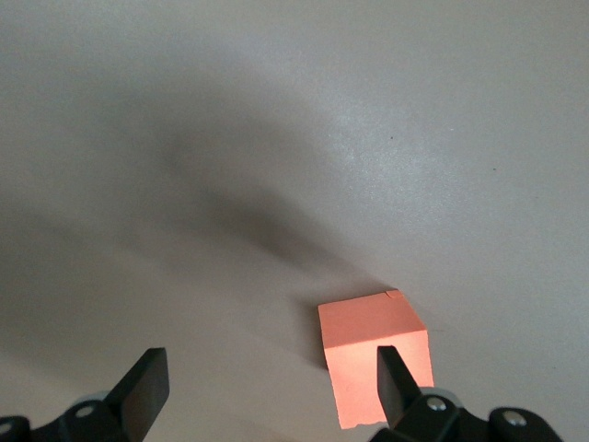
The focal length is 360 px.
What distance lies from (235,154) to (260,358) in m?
0.158

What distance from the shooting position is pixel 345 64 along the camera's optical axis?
0.228m

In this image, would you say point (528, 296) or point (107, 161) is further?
point (528, 296)

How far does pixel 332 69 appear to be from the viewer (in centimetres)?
22.9

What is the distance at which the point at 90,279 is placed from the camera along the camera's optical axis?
264mm

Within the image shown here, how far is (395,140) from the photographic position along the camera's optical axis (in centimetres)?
23.9

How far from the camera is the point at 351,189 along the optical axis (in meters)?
0.247

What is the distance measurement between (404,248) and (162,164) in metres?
0.180

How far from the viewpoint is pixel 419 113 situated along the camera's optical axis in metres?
0.235

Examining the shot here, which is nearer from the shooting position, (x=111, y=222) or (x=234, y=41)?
(x=234, y=41)

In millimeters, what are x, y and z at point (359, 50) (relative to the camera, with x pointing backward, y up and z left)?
(-226, 110, -40)

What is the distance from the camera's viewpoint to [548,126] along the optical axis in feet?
0.774

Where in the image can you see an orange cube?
(373, 354)

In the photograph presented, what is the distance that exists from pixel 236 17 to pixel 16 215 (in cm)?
20.7

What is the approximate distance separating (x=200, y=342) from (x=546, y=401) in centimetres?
28.1

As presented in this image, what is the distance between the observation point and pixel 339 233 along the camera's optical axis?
0.254m

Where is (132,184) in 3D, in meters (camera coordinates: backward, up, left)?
(-0.247, 0.026, 0.115)
